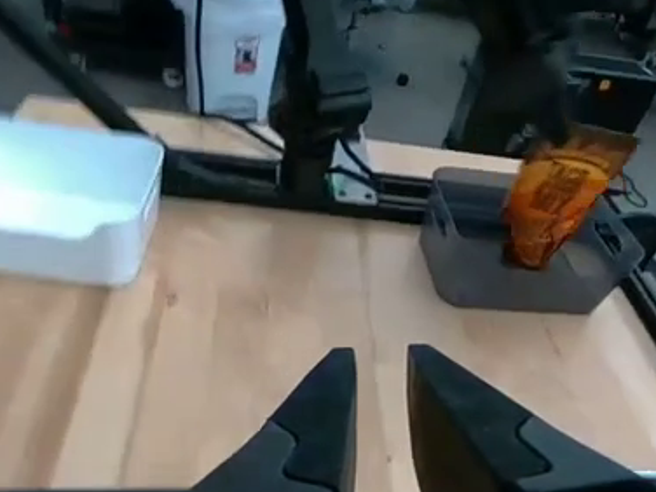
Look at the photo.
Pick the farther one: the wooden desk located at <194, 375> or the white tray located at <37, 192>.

white tray

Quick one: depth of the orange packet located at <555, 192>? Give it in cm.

46.4

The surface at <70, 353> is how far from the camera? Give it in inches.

17.5

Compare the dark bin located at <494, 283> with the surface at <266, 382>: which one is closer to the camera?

surface at <266, 382>

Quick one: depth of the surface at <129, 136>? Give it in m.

0.545

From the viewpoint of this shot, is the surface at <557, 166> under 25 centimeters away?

No.

